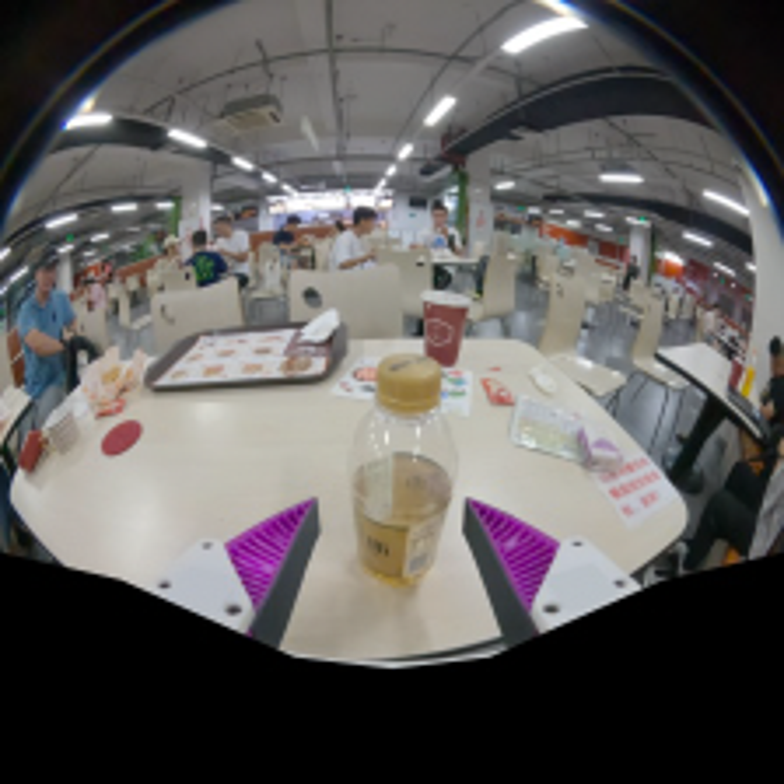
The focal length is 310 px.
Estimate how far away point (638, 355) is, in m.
1.396
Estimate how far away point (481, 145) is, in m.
4.201
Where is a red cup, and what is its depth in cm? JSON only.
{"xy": [442, 330], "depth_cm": 51.5}
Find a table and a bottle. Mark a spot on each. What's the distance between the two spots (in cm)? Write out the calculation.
Table: at (211, 474), depth ≈ 29.7 cm
Bottle: at (407, 481), depth ≈ 13.5 cm
Offset across the image ≈ 22.3 cm
Depth offset = 29.7 - 13.5 = 16.2 cm
Distance = sqrt(offset across the image^2 + depth offset^2) = sqrt(22.3^2 + 16.2^2) = 27.6 cm
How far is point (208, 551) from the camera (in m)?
0.079
